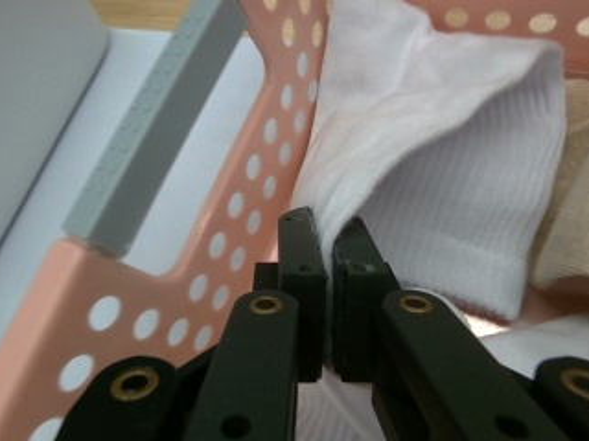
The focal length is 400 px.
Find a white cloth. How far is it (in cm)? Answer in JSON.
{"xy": [433, 158], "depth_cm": 12.6}
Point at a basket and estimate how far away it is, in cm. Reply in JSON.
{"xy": [172, 307], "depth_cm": 12.0}
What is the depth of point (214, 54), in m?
0.111
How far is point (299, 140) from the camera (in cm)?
16.2
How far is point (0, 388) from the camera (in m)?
0.084
